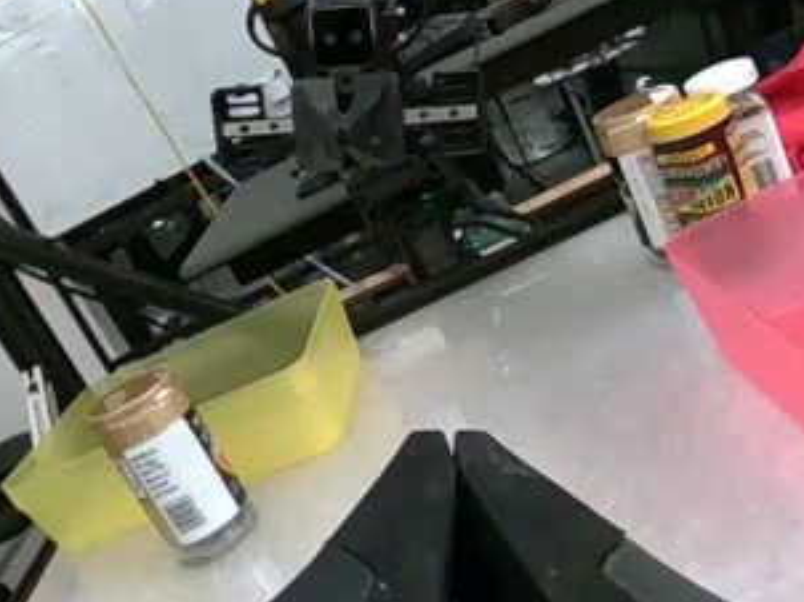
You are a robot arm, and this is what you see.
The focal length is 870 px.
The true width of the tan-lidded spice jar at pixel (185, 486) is 5.6cm.
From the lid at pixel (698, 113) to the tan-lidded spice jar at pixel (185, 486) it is 37.4cm.
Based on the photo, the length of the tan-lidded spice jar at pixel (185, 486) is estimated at 11.8cm.
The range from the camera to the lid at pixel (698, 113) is 50.6cm.
